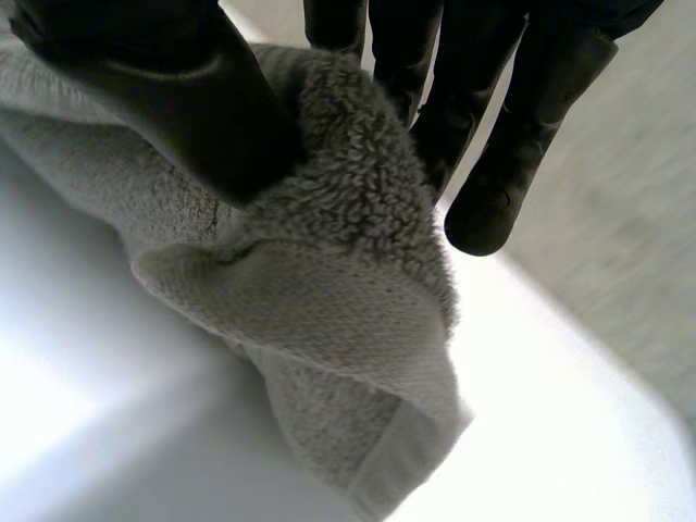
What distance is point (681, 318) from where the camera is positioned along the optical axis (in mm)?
606

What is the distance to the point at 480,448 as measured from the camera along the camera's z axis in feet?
1.193

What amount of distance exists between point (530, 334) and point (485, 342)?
0.115 m

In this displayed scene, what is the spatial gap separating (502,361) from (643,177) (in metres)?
0.353

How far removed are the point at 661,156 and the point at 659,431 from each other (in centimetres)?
37.2

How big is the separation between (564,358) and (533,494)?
0.257 metres

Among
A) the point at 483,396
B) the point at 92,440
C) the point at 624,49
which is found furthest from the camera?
the point at 624,49

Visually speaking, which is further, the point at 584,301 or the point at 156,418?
the point at 584,301

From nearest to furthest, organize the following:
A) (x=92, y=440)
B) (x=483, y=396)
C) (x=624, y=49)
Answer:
1. (x=92, y=440)
2. (x=483, y=396)
3. (x=624, y=49)

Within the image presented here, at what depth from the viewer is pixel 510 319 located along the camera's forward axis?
55.7 centimetres

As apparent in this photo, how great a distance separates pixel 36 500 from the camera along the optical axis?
217mm

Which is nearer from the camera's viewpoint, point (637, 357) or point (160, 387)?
point (160, 387)

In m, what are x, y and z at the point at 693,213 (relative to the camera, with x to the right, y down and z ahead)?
(0.471, -0.059, 0.573)

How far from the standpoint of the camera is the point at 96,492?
0.756ft

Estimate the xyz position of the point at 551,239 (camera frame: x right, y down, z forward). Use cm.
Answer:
(32.6, -2.8, 67.1)

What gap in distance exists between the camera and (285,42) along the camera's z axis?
0.838 metres

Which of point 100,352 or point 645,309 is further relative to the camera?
point 645,309

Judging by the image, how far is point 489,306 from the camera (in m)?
0.553

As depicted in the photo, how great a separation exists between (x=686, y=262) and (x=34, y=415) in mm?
742

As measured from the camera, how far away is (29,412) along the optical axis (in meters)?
0.241

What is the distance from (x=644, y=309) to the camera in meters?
0.626

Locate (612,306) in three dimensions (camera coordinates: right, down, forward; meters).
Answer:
(0.409, 0.074, 0.647)
